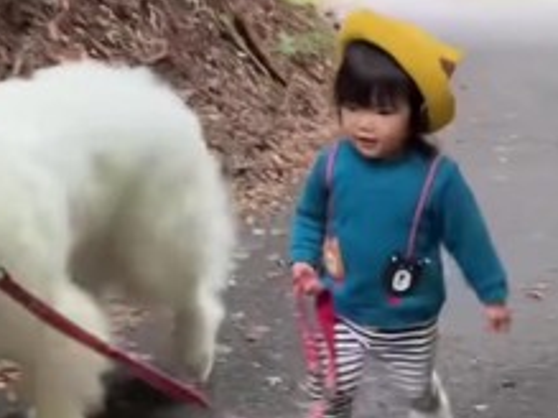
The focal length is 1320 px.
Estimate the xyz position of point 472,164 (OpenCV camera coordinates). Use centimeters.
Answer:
(129, -30, 917)

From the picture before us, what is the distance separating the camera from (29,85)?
454 cm

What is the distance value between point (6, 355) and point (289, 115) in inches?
245

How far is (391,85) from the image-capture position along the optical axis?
383 centimetres

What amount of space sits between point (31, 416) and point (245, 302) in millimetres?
1833

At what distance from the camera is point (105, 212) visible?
457cm

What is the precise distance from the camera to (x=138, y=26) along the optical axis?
31.3 ft

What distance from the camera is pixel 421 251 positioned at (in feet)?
13.2

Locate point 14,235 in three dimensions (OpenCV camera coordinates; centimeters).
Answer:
(-78, 8, 382)

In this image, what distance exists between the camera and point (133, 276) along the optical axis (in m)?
4.89

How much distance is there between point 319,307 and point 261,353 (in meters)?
1.50

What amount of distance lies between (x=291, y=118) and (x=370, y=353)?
238 inches

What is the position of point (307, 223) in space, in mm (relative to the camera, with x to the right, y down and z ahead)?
(82, 44, 4087)

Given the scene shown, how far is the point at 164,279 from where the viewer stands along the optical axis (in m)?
4.96

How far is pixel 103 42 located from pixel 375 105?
538 centimetres

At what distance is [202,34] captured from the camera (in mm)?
10213

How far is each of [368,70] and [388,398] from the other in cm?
136

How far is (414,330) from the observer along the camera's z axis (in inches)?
161
